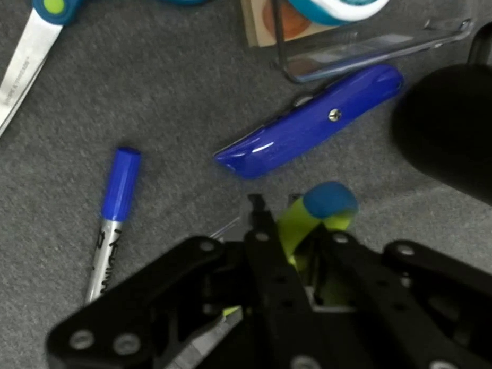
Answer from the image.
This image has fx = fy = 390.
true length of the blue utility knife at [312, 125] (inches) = 5.1
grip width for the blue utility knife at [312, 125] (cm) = 3.0
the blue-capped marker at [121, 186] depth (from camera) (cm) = 23.7
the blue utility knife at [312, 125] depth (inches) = 10.1
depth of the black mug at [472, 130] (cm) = 22.4
